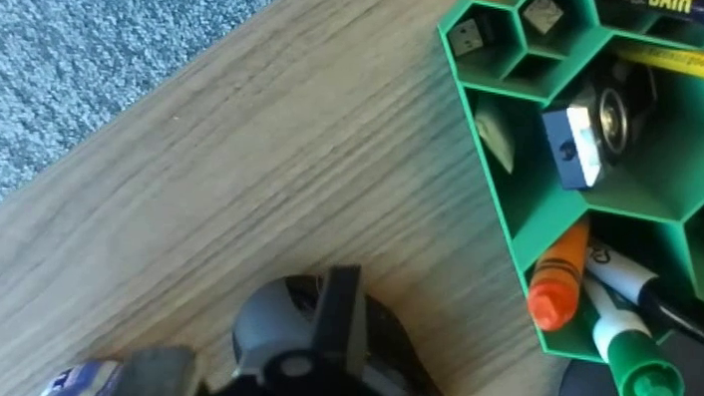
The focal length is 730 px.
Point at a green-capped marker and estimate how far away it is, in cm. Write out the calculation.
Position in the image: (645, 375)
Opposite edges: (601, 356), (650, 334)
Size in the image = sqrt((650 - 601)**2 + (356 - 334)**2) = 54 px
Physical size ~ 1.6 cm
Depth = focal length * physical size / size in the image = 730 * 1.6 / 54 = 21.6 cm
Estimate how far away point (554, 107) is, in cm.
22.6
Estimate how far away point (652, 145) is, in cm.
25.0
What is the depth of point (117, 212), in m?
0.310
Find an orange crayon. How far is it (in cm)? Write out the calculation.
Position in the image: (560, 265)
Opposite edges: (533, 269), (582, 276)
Size in the image = sqrt((582 - 533)**2 + (276 - 269)**2) = 49 px
Physical size ~ 1.4 cm
Depth = focal length * physical size / size in the image = 730 * 1.4 / 49 = 20.9 cm
